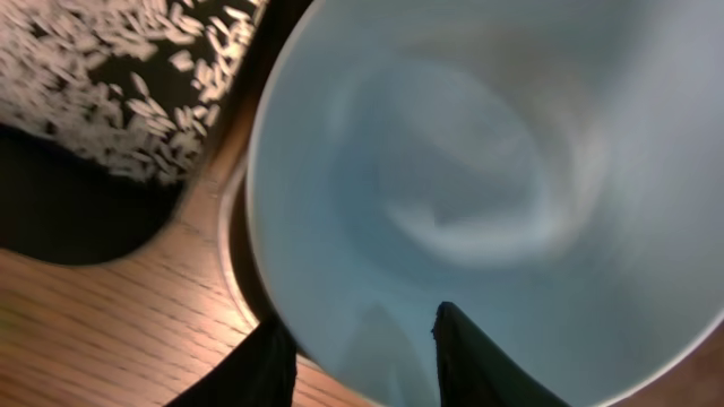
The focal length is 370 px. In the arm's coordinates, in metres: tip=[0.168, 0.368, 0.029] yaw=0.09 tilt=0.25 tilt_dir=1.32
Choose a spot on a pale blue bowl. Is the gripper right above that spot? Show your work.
Pale blue bowl: pixel (487, 173)
Spot straight below the gripper: (349, 278)
Offset right in the picture ≈ 0.047 m
Offset up in the picture ≈ 0.038 m
Picture right, in the arm's axes = (cos(yaw), sin(yaw)) = (cos(0.09), sin(0.09)) = (0.996, 0.090)
Picture up, in the arm's axes = (-sin(yaw), cos(yaw)) = (-0.090, 0.996)
Move = offset right · picture right + offset up · picture up = 0.047 · (0.996, 0.090) + 0.038 · (-0.090, 0.996) = (0.043, 0.042) m
Target = tip + move = (0.168, 0.368) + (0.043, 0.042) = (0.211, 0.410) m
Distance to move = √(0.043² + 0.042²) = 0.060 m
Lined up (within 0.02 m)? 0.060 ≥ 0.02, so no
